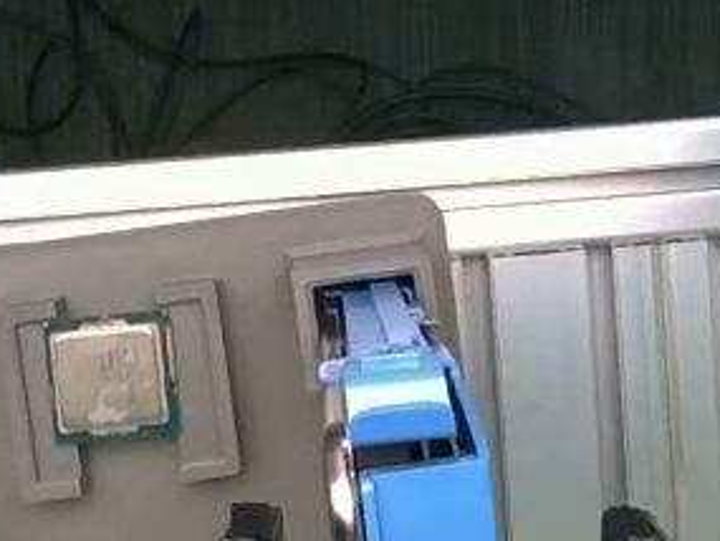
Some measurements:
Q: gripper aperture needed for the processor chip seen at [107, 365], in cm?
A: 3.3cm
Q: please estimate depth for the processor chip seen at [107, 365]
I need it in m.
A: 0.292m
